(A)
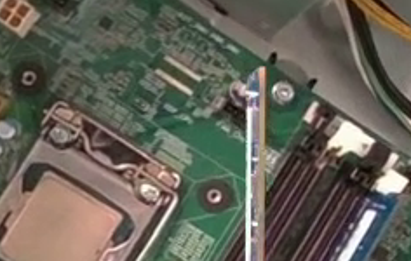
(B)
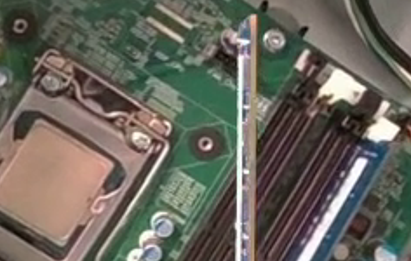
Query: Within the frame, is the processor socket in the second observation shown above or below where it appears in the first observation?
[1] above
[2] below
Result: [1]
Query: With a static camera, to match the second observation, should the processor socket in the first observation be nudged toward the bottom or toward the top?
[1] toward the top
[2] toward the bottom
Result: [1]
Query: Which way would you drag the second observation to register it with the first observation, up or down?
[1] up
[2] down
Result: [2]
